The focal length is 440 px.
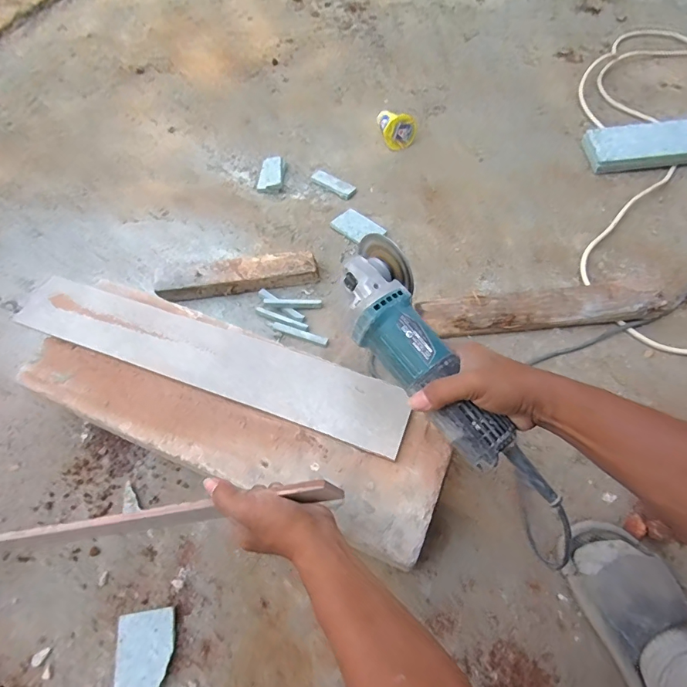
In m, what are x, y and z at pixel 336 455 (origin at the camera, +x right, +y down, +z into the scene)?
(-0.009, 0.140, 0.550)

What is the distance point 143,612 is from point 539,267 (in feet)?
2.660

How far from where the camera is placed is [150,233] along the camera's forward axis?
0.905 metres

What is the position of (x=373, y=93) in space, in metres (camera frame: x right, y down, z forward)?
(0.078, -0.645, 1.133)

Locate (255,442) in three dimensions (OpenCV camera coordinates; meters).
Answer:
(-0.113, 0.127, 0.565)

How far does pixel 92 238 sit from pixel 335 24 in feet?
3.322

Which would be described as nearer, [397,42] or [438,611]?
[438,611]

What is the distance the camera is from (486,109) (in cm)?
104.6

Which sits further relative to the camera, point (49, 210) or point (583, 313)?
point (49, 210)

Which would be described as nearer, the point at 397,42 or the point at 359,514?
the point at 359,514

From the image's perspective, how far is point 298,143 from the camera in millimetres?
1035

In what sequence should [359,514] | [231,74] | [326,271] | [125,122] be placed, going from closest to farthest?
1. [359,514]
2. [326,271]
3. [125,122]
4. [231,74]

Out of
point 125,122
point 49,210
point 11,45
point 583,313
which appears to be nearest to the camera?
point 583,313

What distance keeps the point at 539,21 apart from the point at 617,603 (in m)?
1.456

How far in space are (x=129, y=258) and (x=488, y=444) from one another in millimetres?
768

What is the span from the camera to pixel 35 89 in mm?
1242

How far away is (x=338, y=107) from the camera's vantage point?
1.098 m

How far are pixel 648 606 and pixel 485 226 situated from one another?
0.635 m

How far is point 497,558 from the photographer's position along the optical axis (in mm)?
577

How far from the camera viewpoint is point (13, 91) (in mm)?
1240

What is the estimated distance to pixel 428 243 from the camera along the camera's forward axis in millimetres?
851

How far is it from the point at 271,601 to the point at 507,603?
11.82 inches

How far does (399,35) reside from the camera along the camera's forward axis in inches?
50.03
